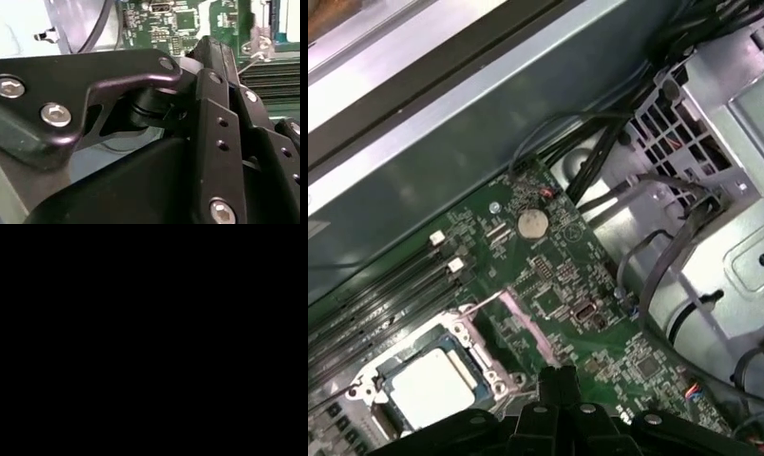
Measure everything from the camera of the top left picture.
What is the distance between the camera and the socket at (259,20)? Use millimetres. Depth: 221 mm.
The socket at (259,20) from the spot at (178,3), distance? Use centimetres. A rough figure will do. Roughly 6 cm.
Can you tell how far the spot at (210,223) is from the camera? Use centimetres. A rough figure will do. It's 6 cm away.
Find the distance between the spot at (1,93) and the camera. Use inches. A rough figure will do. Roughly 3 in.
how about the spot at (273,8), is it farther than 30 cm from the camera no
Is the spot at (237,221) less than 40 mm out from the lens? no
